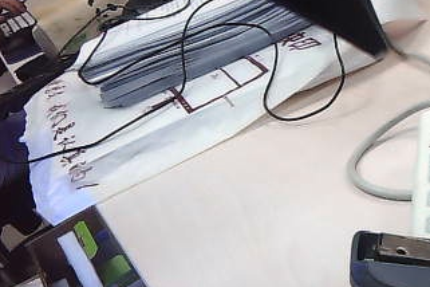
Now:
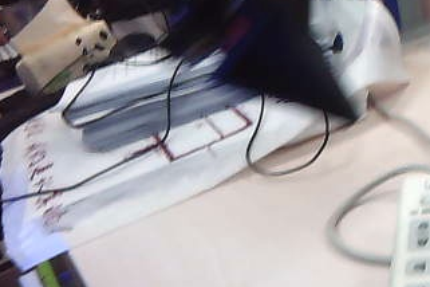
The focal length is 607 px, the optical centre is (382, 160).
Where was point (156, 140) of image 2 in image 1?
[173, 92]
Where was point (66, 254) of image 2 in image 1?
[94, 208]
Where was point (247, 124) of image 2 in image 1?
[262, 71]
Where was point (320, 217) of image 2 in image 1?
[340, 158]
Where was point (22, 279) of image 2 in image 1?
[60, 240]
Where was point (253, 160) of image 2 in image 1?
[271, 106]
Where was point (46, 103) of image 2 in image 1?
[64, 65]
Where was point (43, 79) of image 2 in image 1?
[60, 42]
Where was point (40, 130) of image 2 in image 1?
[61, 91]
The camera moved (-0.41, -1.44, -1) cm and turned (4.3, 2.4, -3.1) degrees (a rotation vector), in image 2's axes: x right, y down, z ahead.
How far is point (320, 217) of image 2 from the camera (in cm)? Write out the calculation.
Same point in image 1: (340, 158)
Lens distortion: small
Without the rotation = (340, 158) rotated by (-4.3, -2.4, 3.1) degrees = (313, 201)
Parallax in y = 201 - 217 = -16 px
Pixels from centre = 201 - 160 = 41 px
Depth = (focal length × move down - pixels from centre × move ahead) / parallax = (607 × (-1.44) - 41 × (-1)) / (-16) = (-874.08 - (-41)) / (-16) = -833.08 / (-16) = 52.1 cm
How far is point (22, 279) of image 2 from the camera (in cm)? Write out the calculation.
Same point in image 1: (60, 240)
Lens distortion: small
Without the rotation = (60, 240) rotated by (-4.3, -2.4, 3.1) degrees = (17, 270)
Parallax in y = 270 - 279 = -9 px, too small to triangulate
Depth ≈ 111.2 cm
